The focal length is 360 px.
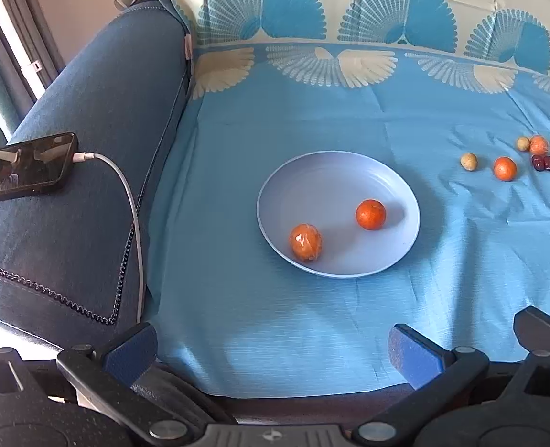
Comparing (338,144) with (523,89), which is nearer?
(338,144)

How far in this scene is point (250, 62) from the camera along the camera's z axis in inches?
26.77

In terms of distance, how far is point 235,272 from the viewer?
1.277ft

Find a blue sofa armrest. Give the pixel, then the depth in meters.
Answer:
(65, 192), 0.299 meters

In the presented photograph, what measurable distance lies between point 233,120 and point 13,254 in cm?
40.8

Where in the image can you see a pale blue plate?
(386, 171)

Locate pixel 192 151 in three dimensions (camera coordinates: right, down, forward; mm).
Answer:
(-124, -108, 518)

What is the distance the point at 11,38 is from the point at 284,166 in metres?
0.695

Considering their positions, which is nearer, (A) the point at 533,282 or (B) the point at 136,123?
(A) the point at 533,282

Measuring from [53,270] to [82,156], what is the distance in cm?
11.7

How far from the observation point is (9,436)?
1.74 inches

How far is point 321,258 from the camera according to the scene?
39.6cm

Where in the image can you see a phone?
[14,169]

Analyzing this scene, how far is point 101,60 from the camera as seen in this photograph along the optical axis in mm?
453

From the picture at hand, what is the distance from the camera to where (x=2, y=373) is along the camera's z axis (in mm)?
72

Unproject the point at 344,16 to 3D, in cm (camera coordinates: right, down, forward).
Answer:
(14.1, -42.4, 63.3)

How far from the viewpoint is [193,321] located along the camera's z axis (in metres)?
0.352

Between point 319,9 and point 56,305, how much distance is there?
0.679 m

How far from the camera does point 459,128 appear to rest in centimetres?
53.2

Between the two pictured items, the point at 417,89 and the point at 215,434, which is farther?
the point at 417,89
